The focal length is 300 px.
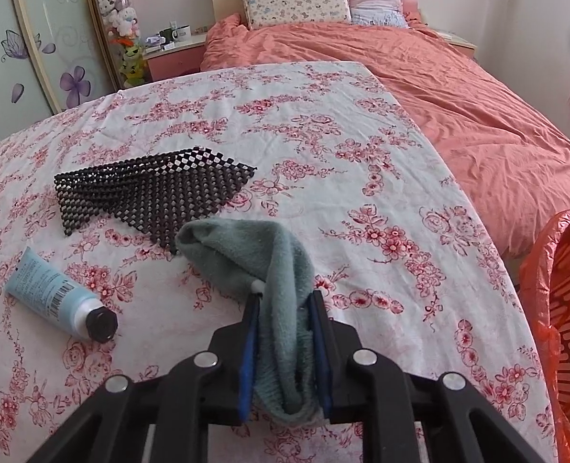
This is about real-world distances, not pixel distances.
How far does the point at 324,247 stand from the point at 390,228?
0.040m

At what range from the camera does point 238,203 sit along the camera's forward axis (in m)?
0.172

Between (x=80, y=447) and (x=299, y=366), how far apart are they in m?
0.076

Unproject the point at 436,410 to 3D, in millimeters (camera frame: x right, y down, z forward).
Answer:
(41, 47, 60)

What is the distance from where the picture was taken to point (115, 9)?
1282mm

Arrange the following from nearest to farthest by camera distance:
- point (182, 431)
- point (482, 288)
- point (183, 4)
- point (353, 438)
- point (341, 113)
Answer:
point (182, 431), point (353, 438), point (482, 288), point (341, 113), point (183, 4)

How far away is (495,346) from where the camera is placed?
10.7 cm

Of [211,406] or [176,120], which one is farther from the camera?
[176,120]

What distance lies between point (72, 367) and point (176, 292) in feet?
0.236

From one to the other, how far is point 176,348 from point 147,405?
0.185 feet

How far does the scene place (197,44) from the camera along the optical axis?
4.860ft

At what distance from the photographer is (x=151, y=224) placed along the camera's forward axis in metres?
0.163

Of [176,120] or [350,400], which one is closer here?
[350,400]

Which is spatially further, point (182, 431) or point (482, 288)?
point (482, 288)

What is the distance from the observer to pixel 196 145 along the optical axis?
0.711 ft

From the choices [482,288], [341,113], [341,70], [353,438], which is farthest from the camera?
[341,70]

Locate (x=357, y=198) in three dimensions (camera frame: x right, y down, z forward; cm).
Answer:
(4.3, -2.0, 17.1)

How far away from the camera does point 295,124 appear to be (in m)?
0.226

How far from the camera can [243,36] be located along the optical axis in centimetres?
131.7

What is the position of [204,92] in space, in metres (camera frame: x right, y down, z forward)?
(-0.085, -0.149, 0.282)

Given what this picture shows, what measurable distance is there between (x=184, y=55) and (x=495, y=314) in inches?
76.81

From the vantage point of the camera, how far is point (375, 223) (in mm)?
158

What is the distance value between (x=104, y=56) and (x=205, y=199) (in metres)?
2.359
